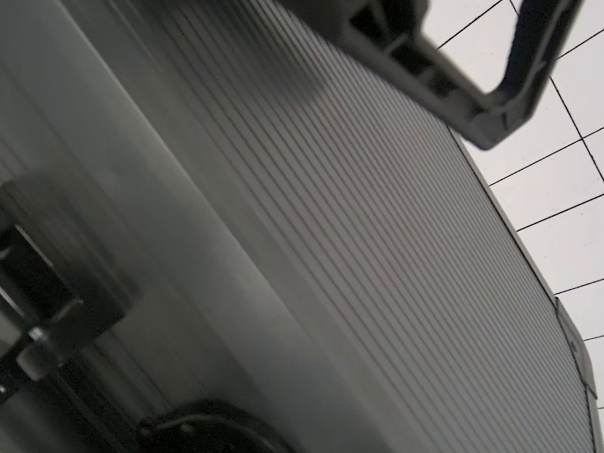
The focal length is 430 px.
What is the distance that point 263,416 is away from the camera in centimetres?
9.1

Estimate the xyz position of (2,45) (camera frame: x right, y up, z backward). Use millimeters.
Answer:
(-53, 30, -76)

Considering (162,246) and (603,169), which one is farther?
(603,169)

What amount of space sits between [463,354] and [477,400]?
1.3 cm

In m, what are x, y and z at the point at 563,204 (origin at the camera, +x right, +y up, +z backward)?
(0.277, 0.020, -0.478)

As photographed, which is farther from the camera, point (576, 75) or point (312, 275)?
point (576, 75)

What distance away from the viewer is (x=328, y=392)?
0.087 m

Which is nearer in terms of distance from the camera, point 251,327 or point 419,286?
point 251,327

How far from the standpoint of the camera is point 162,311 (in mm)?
89

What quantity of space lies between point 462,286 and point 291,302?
0.316ft

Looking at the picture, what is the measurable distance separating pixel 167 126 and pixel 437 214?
119mm

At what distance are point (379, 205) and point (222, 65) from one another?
0.059 m

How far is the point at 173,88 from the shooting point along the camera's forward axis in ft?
0.279

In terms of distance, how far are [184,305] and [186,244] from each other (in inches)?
0.50

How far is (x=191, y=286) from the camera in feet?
0.275

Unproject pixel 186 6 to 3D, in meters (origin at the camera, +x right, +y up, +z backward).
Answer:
(-0.026, 0.045, -0.098)

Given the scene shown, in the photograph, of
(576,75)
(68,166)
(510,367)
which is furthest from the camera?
(576,75)

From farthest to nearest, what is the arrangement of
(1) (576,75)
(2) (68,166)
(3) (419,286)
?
1. (1) (576,75)
2. (3) (419,286)
3. (2) (68,166)

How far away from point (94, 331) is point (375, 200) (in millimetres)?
83

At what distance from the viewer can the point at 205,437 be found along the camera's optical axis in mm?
95

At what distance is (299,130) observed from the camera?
11.3cm

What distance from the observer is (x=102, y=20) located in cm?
7.8

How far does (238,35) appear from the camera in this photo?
4.40 inches
